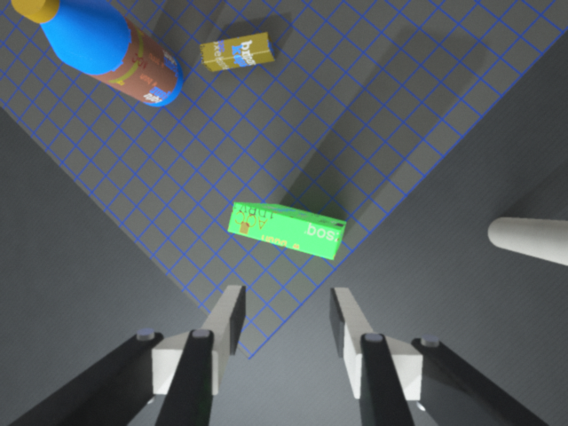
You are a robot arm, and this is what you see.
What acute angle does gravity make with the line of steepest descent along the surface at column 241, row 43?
approx. 90°
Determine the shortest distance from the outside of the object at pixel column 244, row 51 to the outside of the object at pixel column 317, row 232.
approx. 16.3 cm
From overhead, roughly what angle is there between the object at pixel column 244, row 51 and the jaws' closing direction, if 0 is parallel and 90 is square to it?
approx. 7°
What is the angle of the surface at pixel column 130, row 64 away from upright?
approx. 0°
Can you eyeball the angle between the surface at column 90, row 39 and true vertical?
approx. 27°
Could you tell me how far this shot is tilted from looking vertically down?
approx. 10°
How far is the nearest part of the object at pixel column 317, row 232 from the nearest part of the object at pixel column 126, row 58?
approx. 17.9 cm
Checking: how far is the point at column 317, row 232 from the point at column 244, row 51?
approx. 25.2 cm
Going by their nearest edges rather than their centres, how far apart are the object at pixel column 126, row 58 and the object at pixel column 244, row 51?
approx. 3.5 cm
